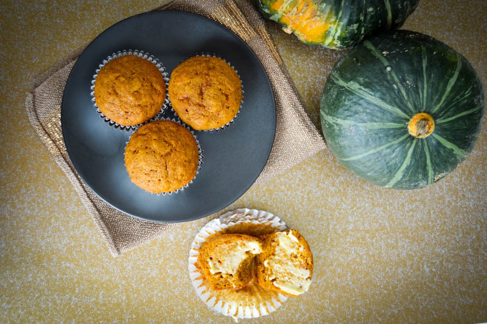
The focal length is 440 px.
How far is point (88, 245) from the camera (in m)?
0.469
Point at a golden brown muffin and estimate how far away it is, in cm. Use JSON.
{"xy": [205, 92], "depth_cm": 37.9}
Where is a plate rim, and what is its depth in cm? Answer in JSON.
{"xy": [127, 132], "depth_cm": 43.3}
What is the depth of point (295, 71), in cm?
47.8
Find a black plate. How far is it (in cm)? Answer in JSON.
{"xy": [217, 147], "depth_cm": 44.4}
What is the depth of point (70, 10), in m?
0.467
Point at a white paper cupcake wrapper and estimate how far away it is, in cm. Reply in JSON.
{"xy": [231, 295], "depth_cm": 45.9}
